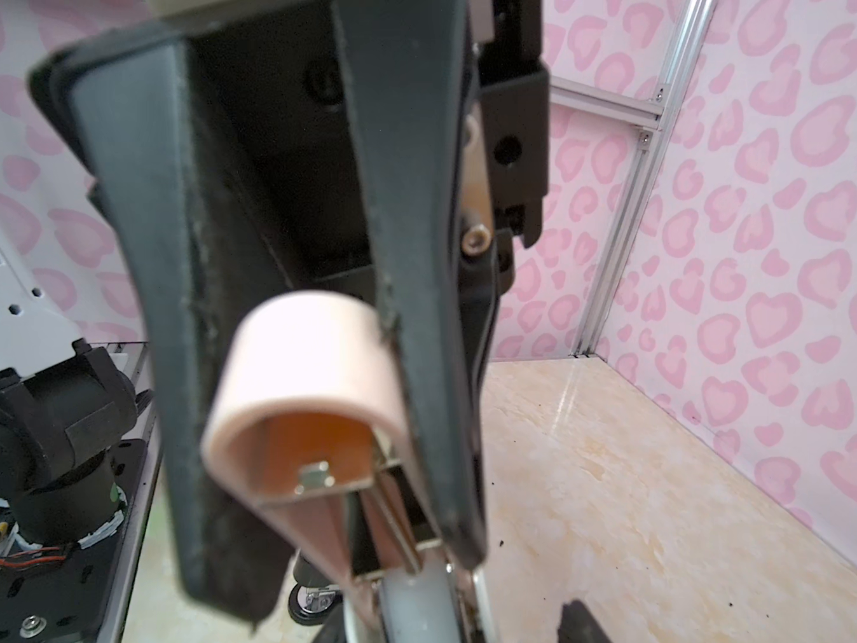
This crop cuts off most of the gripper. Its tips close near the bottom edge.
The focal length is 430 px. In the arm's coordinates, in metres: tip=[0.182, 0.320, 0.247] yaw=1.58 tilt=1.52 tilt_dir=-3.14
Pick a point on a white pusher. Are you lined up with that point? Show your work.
White pusher: pixel (425, 628)
Spot straight below the gripper: (452, 625)
Offset right in the picture ≈ -0.007 m
Offset up in the picture ≈ -0.008 m
Picture right, in the arm's axes = (cos(yaw), sin(yaw)) = (cos(1.58), sin(1.58)) = (-0.009, 1.000)
Picture up, in the arm's axes = (-sin(yaw), cos(yaw)) = (-1.000, -0.009)
Move = offset right × picture right + offset up × picture up = -0.007 × (-0.009, 1.000) + (-0.008) × (-1.000, -0.009) = (0.008, -0.007) m
Target = tip + move = (0.182, 0.320) + (0.008, -0.007) = (0.190, 0.313) m
Distance to move = √(0.008² + (-0.007)²) = 0.011 m
Lined up (within 0.02 m)? 0.011 < 0.02, so yes
